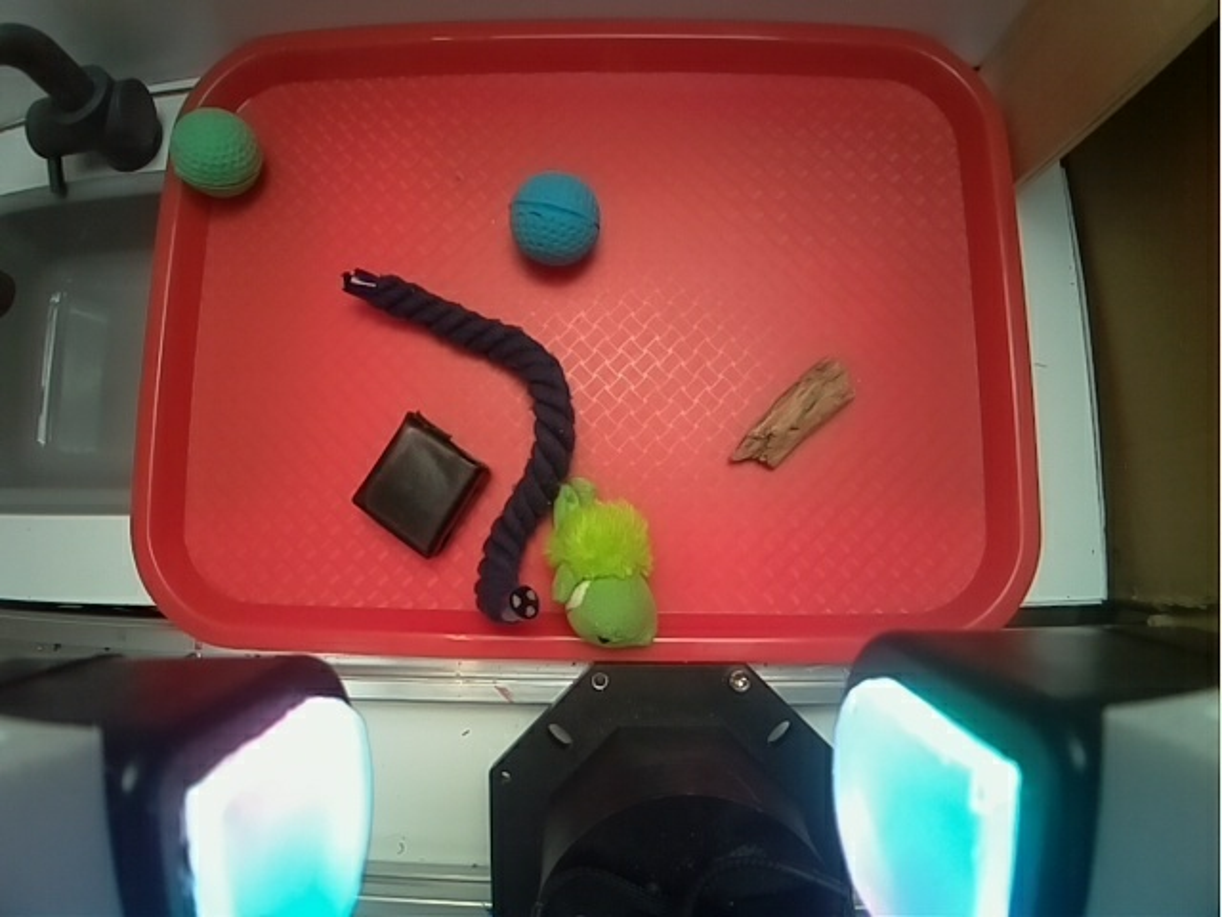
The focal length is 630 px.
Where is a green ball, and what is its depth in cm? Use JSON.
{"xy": [218, 149], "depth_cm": 27.8}
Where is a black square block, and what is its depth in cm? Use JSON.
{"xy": [422, 482], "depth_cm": 27.3}
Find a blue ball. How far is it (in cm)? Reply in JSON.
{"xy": [554, 218], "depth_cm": 27.5}
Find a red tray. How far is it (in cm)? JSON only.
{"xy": [955, 285], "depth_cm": 29.4}
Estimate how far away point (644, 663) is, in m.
0.26
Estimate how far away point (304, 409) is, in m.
0.29
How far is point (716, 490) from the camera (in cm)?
28.5
